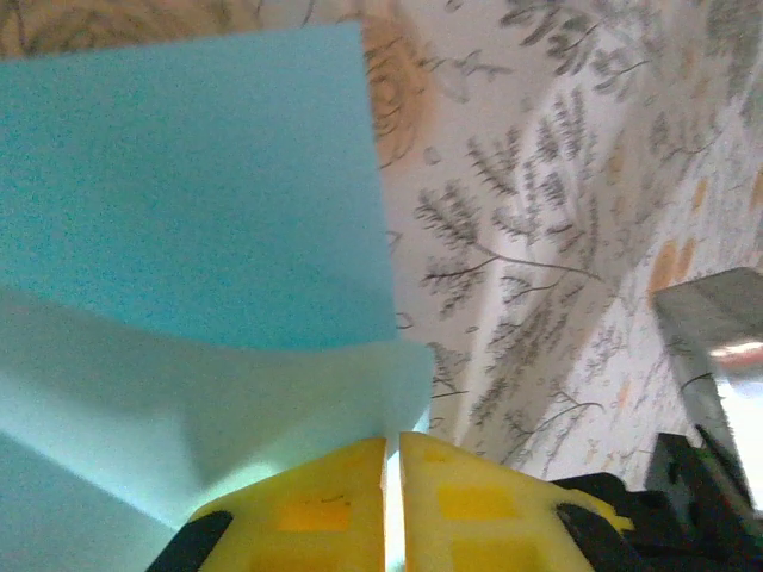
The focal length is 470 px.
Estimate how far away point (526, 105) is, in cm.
11.9
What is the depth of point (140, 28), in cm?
5.7
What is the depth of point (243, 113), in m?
0.068
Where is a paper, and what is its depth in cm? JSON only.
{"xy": [188, 184], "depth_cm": 6.5}
